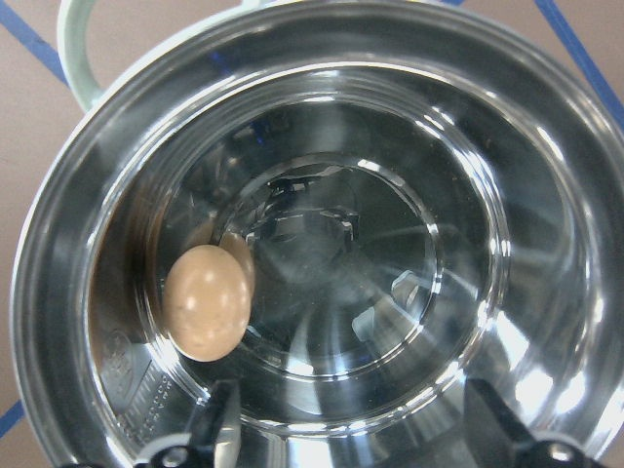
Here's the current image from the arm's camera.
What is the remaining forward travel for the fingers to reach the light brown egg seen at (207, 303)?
7.0 centimeters
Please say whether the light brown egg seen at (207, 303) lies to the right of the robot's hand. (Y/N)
N
